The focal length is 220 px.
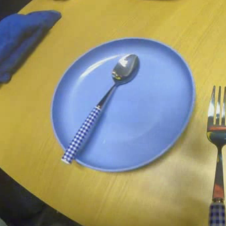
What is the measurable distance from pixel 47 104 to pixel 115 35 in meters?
0.173

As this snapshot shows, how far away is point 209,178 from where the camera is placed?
241mm

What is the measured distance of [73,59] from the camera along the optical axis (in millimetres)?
383

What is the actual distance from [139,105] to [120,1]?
0.950 ft

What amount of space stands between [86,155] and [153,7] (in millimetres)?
326

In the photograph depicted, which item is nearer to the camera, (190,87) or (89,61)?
(190,87)

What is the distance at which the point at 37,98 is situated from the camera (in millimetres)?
379

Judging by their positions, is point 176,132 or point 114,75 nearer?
point 176,132

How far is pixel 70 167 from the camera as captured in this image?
310mm

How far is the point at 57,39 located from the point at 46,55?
4.4 centimetres

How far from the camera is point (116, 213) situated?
0.867 ft

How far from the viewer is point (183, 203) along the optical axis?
0.241m

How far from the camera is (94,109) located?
0.303 m

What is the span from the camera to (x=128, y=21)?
38.5 cm

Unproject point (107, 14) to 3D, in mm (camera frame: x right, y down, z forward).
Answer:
(-36, -225, 411)

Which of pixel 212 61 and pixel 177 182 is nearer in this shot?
pixel 177 182

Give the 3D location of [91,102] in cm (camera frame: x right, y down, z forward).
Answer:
(-3.2, -1.9, 32.7)
